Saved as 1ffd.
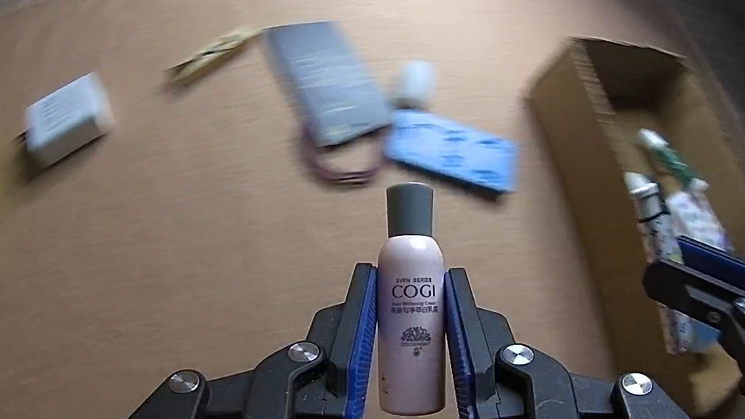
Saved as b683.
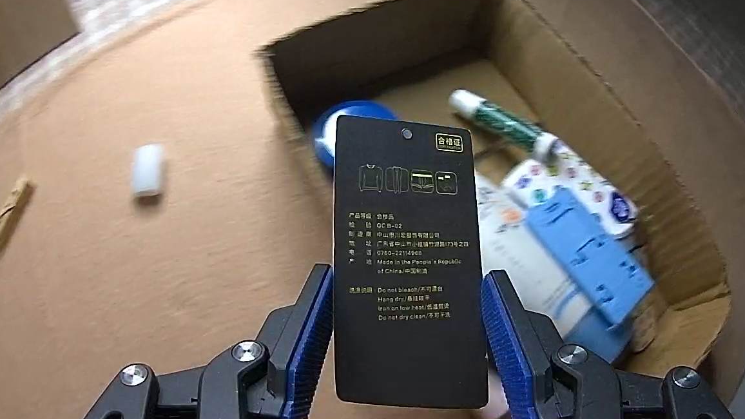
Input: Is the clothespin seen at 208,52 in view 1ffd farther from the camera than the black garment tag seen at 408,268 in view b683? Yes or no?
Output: Yes.
